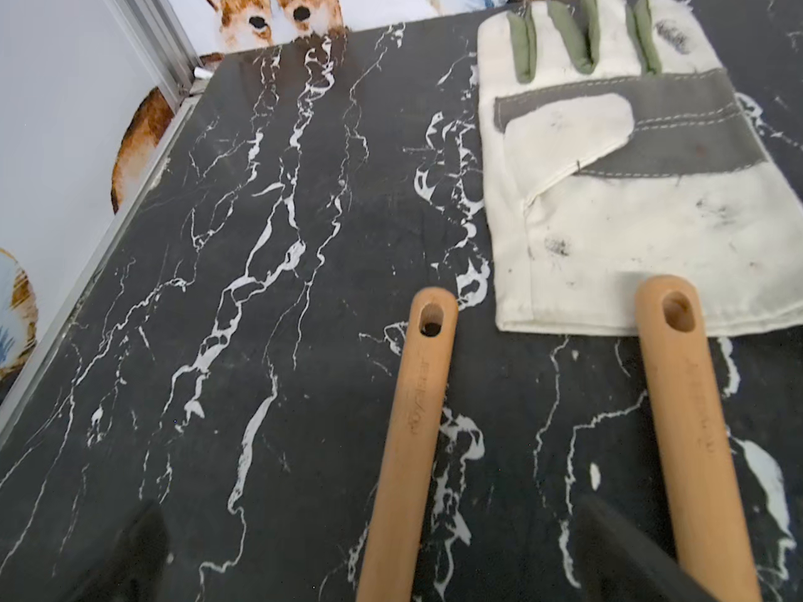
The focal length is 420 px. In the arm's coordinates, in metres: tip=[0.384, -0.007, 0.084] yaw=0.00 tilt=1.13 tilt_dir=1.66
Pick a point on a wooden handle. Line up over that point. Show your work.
Wooden handle: pixel (418, 411)
Going straight down, the gripper lands at: (408, 555)
Error right in the picture ≈ 0.007 m
Error up in the picture ≈ 0.045 m
Picture right, in the arm's axes = (cos(yaw), sin(yaw)) = (cos(0.00), sin(0.00)) = (1.000, 0.000)
Picture up, in the arm's axes = (-sin(yaw), cos(yaw)) = (0.000, 1.000)
Move = error right × picture right + error up × picture up = 0.007 × (1.000, 0.000) + 0.045 × (0.000, 1.000) = (0.007, 0.045) m
Goal = tip + move = (0.384, -0.007) + (0.007, 0.045) = (0.391, 0.038) m
Distance to move = √(0.007² + 0.045²) = 0.046 m
Lined up before moving (within 0.02 m)? 0.046 ≥ 0.02, so no
